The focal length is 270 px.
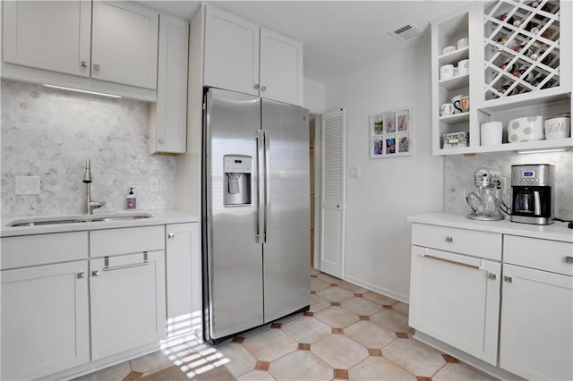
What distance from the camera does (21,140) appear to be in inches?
75.2

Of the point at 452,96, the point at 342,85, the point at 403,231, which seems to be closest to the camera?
the point at 452,96

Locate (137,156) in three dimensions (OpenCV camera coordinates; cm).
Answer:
(-129, -29, 235)

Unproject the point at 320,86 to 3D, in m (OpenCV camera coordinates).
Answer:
(0.46, -1.40, 3.66)

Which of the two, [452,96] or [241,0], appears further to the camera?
[452,96]

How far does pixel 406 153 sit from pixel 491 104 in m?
0.92

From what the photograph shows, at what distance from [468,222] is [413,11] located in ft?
5.38

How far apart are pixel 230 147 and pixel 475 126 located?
1.79 meters

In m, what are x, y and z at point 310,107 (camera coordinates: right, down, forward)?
(0.31, -1.08, 3.55)

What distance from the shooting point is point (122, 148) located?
2279 millimetres

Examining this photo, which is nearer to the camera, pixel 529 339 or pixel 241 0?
pixel 529 339

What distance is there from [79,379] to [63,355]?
199 millimetres

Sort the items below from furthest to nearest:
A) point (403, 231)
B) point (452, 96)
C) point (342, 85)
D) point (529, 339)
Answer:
1. point (342, 85)
2. point (403, 231)
3. point (452, 96)
4. point (529, 339)

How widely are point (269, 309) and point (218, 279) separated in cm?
54

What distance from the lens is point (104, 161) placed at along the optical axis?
2.21 metres

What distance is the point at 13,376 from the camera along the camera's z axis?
4.80ft

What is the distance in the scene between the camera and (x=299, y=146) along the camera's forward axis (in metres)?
2.42

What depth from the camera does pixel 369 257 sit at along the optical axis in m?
3.12

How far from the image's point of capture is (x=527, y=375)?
151 centimetres

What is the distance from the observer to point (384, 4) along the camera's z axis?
2.03 metres

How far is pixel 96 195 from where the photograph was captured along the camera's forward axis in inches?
85.6

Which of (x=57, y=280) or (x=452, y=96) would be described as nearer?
(x=57, y=280)

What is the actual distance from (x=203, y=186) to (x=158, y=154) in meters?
0.68
